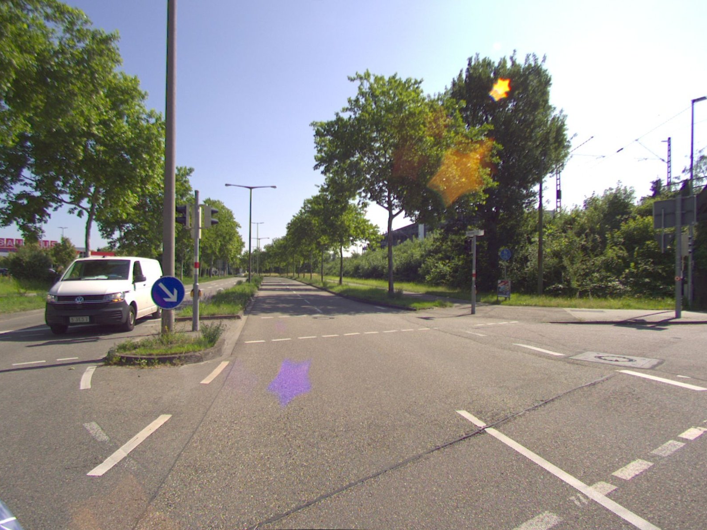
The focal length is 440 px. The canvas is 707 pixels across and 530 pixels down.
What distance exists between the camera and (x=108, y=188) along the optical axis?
26679 mm

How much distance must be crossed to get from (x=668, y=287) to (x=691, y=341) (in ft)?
47.2

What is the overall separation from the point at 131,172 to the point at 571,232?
2986 cm

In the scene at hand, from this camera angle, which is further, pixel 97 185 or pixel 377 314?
pixel 97 185

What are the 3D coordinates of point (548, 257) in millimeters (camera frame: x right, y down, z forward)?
(13140, -507, 30994)

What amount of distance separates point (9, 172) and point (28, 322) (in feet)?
47.2

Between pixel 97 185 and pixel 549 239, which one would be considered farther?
pixel 549 239

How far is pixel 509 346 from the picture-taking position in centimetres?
1020

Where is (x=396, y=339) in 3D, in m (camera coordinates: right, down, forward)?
(1.02, 1.77, 10.84)

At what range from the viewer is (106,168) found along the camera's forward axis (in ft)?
76.8

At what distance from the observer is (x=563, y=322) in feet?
54.2

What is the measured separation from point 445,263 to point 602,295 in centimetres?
2614

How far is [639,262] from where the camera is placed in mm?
25964

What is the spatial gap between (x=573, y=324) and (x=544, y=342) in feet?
19.8

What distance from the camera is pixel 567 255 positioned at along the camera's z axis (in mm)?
28017

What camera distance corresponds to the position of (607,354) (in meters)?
9.45

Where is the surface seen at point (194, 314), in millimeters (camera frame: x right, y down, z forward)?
(-3978, 1196, 10761)

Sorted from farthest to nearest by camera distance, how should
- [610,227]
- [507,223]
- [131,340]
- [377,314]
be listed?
[507,223] > [610,227] > [377,314] > [131,340]

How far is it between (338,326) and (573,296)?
700 inches

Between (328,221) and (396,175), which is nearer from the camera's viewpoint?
(396,175)

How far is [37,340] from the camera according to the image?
9.51 m

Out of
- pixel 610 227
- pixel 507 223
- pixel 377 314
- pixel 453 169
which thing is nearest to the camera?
pixel 377 314

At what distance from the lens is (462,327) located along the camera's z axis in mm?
14421
